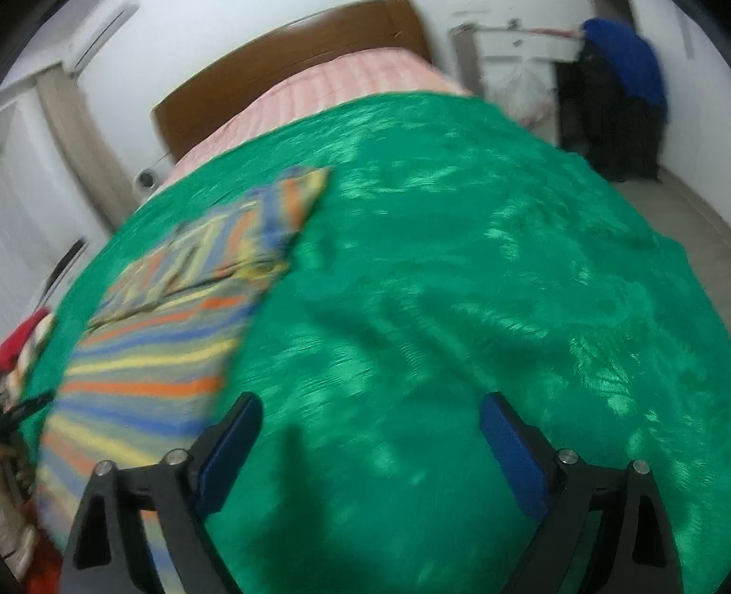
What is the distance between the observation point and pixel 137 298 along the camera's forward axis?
282 mm

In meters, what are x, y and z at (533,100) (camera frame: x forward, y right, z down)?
(1.008, 0.800, -0.972)

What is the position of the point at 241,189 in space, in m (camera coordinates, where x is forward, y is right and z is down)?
(0.431, -0.203, -0.179)

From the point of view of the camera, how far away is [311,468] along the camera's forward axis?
11.0 cm

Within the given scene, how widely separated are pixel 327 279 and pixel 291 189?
6.73 inches

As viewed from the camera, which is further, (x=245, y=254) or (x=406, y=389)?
(x=245, y=254)

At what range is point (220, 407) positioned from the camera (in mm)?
140

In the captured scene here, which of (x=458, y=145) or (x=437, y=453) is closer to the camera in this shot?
(x=437, y=453)

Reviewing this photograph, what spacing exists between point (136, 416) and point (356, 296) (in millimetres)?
178

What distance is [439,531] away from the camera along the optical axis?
8.0 centimetres

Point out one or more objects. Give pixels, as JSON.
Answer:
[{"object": "wooden headboard", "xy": [289, 60]}]

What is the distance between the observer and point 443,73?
4.358ft

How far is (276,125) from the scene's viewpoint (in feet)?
3.572

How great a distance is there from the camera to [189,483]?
0.054m

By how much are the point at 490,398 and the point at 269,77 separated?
1834mm

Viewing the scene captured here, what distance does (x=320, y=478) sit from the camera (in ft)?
0.348

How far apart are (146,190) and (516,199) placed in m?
2.381

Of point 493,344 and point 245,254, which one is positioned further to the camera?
point 245,254
